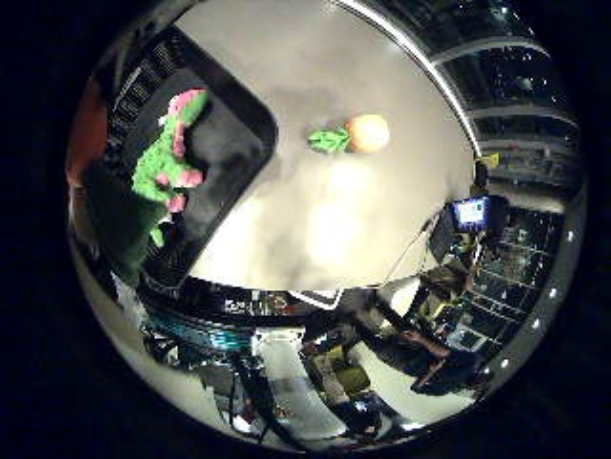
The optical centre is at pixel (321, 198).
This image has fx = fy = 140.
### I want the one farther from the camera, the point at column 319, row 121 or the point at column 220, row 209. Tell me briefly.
Probably the point at column 319, row 121.

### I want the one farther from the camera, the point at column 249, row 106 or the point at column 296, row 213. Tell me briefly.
Probably the point at column 296, row 213.

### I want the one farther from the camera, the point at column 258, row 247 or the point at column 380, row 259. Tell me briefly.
Probably the point at column 380, row 259.

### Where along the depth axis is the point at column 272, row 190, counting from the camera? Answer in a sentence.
It's about 28.4 centimetres away.

